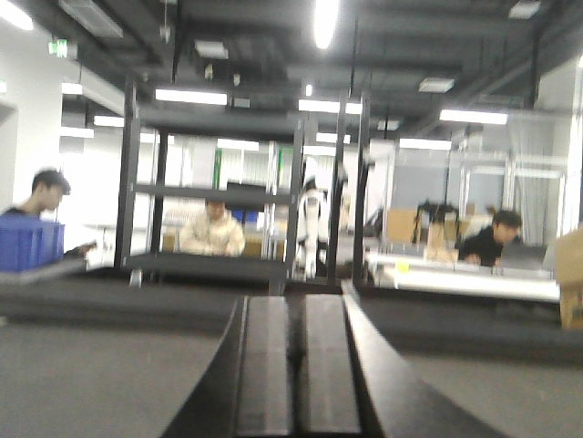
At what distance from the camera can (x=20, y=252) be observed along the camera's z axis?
1436 mm

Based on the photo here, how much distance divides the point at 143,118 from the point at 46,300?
812 mm

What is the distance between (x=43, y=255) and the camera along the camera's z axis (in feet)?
5.20

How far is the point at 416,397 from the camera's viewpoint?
75mm

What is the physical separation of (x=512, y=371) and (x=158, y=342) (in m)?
0.68

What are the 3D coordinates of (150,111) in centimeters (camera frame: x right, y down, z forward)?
(-49.6, -32.6, 160.2)

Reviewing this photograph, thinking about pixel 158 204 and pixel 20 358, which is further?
pixel 158 204

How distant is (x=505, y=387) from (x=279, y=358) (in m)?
0.85

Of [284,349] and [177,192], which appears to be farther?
[177,192]

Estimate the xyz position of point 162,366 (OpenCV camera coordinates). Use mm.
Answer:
(-220, 278, 776)

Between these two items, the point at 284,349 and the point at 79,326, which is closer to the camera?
the point at 284,349

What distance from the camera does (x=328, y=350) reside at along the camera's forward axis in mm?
88

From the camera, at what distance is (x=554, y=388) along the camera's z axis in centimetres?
79.2

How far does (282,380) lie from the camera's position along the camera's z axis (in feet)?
0.26

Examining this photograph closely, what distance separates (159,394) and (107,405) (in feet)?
0.24

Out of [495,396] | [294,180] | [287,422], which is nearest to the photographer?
[287,422]

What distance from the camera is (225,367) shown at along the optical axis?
0.08m

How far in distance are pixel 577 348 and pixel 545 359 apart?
0.215ft

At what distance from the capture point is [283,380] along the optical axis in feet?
0.26

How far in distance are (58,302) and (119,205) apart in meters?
0.67

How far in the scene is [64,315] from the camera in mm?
963

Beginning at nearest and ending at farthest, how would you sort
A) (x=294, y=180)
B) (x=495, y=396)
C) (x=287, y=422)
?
(x=287, y=422) < (x=495, y=396) < (x=294, y=180)

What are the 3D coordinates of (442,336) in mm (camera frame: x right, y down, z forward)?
(315, 275, 943)
